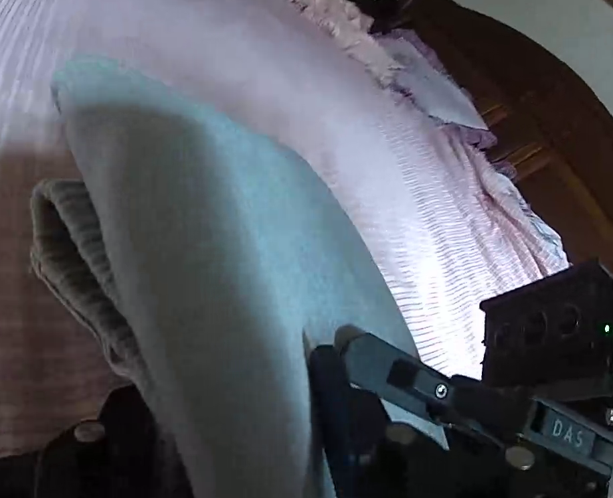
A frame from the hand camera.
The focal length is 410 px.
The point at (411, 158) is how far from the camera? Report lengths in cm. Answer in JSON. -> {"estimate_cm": 84.4}
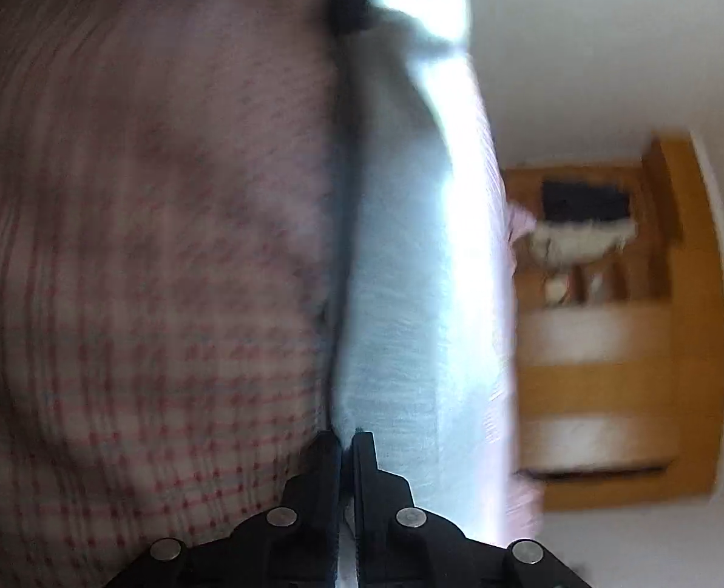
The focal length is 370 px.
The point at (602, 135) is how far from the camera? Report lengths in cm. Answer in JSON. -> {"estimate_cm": 256.6}
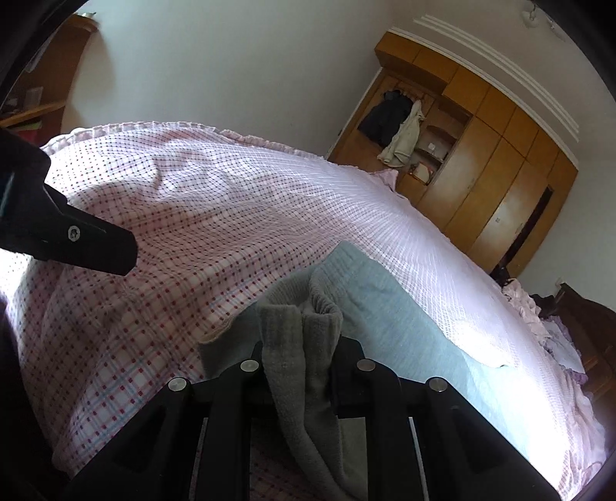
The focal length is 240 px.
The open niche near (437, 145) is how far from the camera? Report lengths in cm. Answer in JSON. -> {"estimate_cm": 253.6}
